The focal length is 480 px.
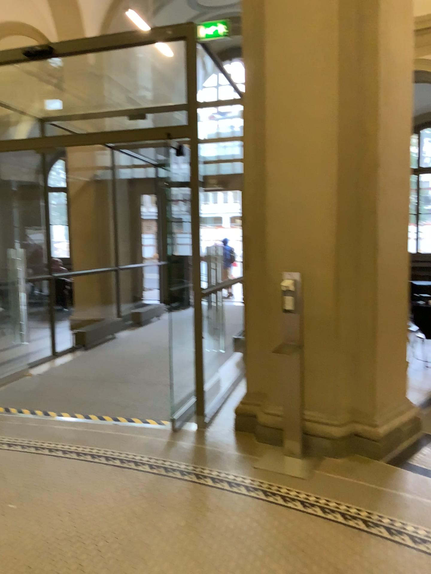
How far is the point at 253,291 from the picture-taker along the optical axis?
390 centimetres

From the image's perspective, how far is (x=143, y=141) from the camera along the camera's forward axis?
4.04 m

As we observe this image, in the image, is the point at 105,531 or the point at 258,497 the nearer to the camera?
the point at 105,531

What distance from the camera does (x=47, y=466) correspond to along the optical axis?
11.1 ft

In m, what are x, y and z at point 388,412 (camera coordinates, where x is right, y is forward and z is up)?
(1.29, 3.59, -0.95)

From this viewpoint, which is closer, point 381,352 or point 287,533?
point 287,533

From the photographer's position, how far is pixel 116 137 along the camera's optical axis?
402cm

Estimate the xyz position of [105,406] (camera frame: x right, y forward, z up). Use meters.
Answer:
(-1.05, 4.55, -1.15)

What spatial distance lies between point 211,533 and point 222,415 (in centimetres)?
170

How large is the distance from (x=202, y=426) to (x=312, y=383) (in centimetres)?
97

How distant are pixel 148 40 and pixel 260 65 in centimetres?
98

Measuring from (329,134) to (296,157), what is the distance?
0.92 ft

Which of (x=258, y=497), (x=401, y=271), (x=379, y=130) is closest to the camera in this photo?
(x=258, y=497)

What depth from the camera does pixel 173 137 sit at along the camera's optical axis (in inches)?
158

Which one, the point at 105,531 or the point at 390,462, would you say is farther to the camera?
the point at 390,462

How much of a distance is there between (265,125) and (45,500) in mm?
2973

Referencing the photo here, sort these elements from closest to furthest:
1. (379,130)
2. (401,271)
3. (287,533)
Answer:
(287,533) → (379,130) → (401,271)

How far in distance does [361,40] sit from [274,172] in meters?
1.07

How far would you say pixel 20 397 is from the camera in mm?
4828

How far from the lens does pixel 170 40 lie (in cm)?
388

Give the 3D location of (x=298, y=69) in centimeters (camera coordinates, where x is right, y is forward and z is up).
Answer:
(59, 344, 155)

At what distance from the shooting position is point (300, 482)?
3.10 metres

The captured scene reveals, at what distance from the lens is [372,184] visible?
132 inches
